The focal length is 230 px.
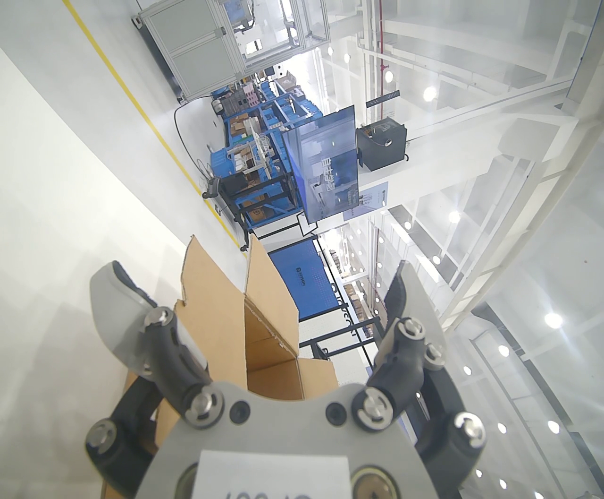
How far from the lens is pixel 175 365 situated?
7.0 centimetres

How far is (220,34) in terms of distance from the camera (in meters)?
2.393

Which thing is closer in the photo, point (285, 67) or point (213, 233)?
point (213, 233)

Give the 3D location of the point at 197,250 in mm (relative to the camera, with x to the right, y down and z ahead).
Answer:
(-85, -3, 209)

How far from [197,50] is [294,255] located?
313.7 centimetres

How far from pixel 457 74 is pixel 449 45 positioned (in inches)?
19.59

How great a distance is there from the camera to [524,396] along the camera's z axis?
163.65 inches

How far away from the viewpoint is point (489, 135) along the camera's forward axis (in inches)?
134.82

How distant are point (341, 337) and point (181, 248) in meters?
3.102

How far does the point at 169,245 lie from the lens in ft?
1.472

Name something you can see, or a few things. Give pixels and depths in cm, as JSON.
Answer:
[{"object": "box", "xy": [226, 307], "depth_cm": 23.1}]

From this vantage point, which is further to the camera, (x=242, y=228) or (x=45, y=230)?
(x=242, y=228)

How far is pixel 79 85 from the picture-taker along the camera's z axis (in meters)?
1.186

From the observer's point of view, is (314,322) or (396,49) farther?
(396,49)

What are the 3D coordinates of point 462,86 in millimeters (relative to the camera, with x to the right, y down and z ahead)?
(2969, -2850, 3600)

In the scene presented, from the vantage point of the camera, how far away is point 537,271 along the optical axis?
3.835 m

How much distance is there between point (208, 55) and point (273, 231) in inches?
97.97

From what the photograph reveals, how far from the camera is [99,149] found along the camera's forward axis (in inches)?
48.01
